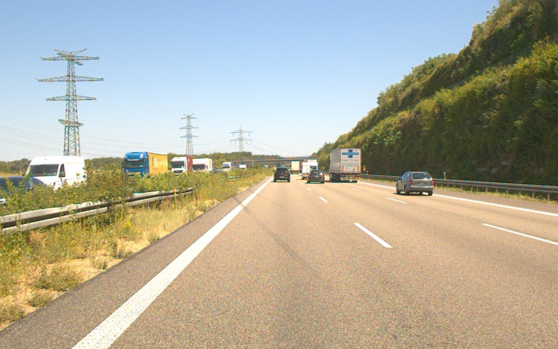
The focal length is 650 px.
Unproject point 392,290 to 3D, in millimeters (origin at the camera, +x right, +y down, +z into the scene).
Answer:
(1464, 1431, 8361)

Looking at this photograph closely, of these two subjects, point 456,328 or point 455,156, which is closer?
point 456,328

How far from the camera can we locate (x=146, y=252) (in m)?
11.8

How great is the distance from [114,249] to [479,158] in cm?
4670

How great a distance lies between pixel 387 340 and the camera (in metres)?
5.84

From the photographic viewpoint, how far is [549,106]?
39.9m

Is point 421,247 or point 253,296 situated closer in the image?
point 253,296

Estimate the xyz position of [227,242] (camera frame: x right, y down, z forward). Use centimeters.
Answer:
(-108, 136, 1361)

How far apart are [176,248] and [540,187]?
2557 cm

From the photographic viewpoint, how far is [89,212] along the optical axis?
1443 centimetres

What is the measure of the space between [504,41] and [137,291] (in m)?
66.2

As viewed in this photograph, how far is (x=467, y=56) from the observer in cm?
7781

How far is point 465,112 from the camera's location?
5871 cm

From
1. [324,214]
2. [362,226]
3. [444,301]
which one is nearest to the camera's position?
[444,301]

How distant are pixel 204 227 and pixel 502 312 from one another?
10942 mm

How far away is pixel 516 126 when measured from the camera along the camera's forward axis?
4544 centimetres

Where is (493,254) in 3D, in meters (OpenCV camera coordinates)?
(3.88, 1.39, 11.64)

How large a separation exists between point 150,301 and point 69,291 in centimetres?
138

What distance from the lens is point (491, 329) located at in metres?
6.23

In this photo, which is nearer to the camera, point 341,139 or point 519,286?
point 519,286

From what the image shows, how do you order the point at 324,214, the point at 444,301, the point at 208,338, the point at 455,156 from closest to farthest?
the point at 208,338
the point at 444,301
the point at 324,214
the point at 455,156

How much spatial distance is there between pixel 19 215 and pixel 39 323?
4.48 meters

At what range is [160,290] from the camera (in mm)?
8245
